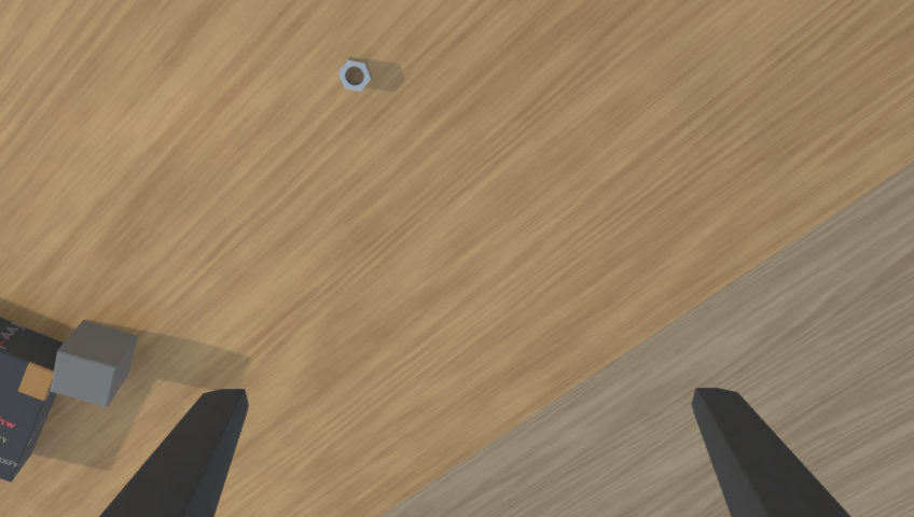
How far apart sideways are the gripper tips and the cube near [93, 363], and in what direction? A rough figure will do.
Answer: Left: 19 centimeters.
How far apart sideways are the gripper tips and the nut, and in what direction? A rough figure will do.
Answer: Left: 5 centimeters.
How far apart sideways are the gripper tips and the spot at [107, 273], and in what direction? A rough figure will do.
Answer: Left: 19 centimeters.
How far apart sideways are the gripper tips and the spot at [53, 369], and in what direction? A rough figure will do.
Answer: Left: 22 centimeters.
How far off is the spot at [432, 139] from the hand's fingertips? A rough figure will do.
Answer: 21 centimeters.
